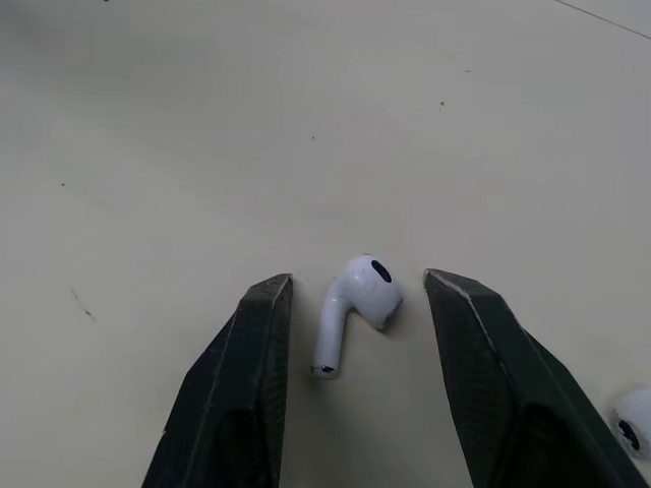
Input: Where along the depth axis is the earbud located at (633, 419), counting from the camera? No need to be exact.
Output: about 9 centimetres
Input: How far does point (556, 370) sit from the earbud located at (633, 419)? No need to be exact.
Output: about 5 centimetres
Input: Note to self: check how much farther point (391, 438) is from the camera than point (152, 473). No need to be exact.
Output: about 4 centimetres
